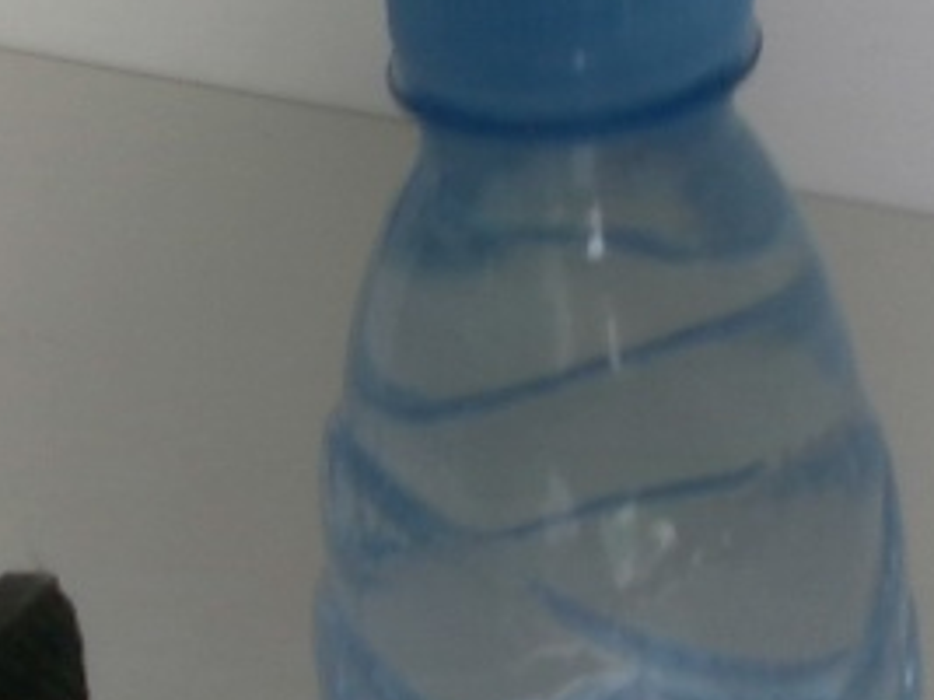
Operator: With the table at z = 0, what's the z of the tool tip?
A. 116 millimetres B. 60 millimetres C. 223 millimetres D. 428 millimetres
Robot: A. 116 millimetres
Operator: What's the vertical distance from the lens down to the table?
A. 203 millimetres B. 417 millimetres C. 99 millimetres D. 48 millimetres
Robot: A. 203 millimetres
